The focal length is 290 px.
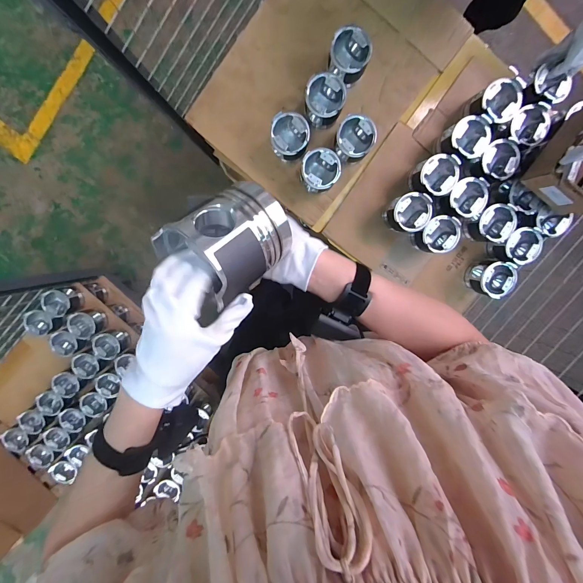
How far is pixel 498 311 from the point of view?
0.798 metres

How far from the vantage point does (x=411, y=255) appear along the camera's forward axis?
865mm

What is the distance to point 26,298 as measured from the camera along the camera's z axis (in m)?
0.997

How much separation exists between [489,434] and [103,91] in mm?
1761

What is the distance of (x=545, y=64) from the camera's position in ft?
2.304

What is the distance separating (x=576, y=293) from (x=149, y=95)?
99.1 centimetres

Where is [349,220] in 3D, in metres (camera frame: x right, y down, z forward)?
(0.169, -0.208, 0.847)

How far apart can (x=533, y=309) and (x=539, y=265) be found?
15.9 centimetres

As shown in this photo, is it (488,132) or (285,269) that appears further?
(488,132)

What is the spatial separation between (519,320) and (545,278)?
0.403 feet

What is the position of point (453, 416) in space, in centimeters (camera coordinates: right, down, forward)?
(11.3, 8.7, 20.1)

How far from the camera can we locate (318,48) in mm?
798

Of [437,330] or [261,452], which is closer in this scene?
[261,452]

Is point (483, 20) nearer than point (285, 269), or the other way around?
point (285, 269)

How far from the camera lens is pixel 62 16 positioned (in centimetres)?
37.0

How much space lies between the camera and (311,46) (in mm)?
799

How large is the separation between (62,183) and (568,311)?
187.8 cm

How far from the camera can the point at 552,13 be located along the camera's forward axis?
109.3 centimetres

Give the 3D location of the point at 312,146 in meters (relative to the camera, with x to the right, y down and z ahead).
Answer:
(0.059, -0.412, 0.816)

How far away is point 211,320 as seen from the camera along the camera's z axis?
0.281 meters

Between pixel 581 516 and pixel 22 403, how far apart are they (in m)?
1.688

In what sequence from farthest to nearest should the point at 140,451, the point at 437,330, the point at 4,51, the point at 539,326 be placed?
the point at 4,51 > the point at 539,326 > the point at 437,330 > the point at 140,451

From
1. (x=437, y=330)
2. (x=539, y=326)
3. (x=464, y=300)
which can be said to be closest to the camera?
(x=437, y=330)
